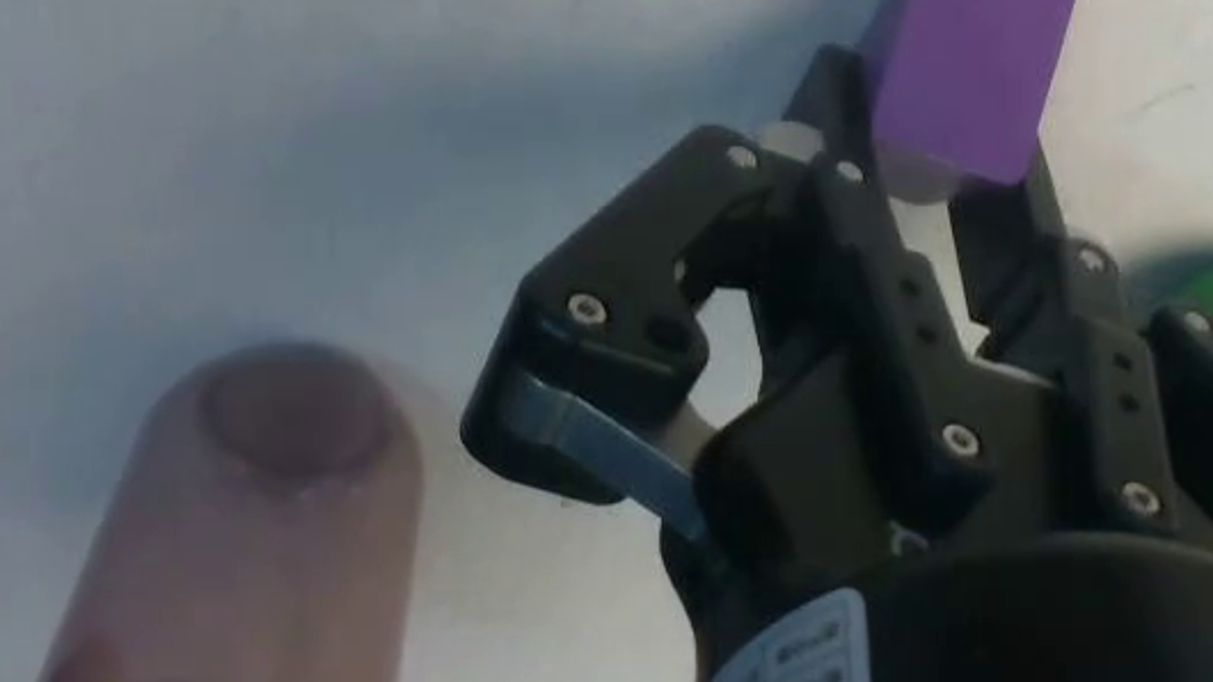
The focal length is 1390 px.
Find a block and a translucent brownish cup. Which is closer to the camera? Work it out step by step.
Block: pixel (973, 53), depth ≈ 23.6 cm
Translucent brownish cup: pixel (239, 609), depth ≈ 26.0 cm
Compare the depths: 23.6 < 26.0
Closer: block
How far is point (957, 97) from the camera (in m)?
0.234
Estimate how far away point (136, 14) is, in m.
0.261
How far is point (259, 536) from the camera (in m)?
0.276
